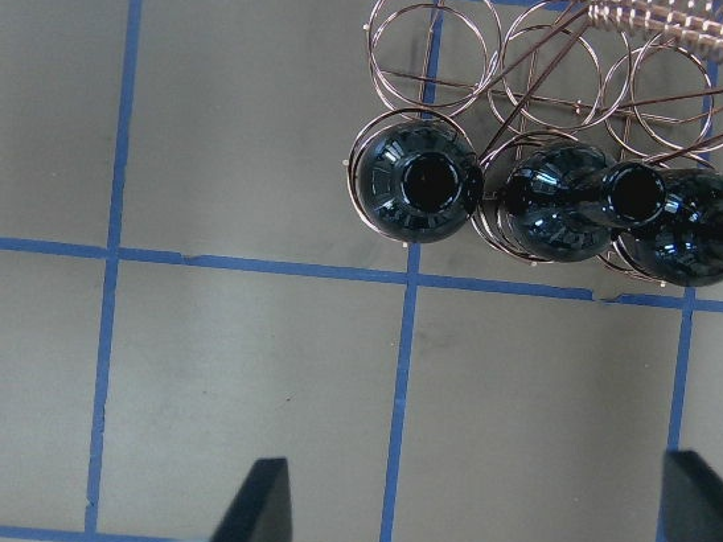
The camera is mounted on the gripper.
Input: Horizontally speaking, is the bottles at column 417, row 184 right of the tool tip? Return a boolean.
Output: false
Input: The basket at column 436, row 31 is the target. How far do I shift sideways and vertically to align, in cm? Answer in a sentence.
Output: Correction is 0.4 centimetres to the left and 20.1 centimetres up.
Input: in gripper-cam coordinates, is the bottles at column 417, row 184 an up move or a down move? Tell me briefly.
Output: Up, as the camera sees it.
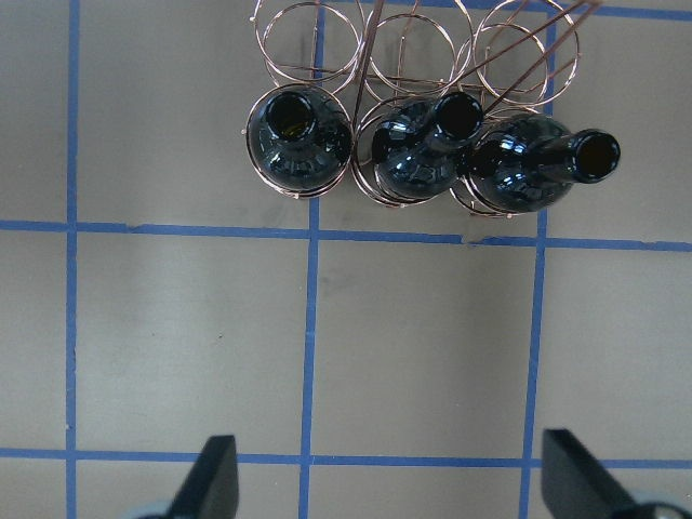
Input: Horizontally speaking, is the basket at column 309, row 37 right of the tool tip? Return a boolean.
Output: false
Input: in gripper-cam coordinates, is the basket at column 309, row 37 an up move or a down move? Tell me briefly.
Output: Up, as the camera sees it.
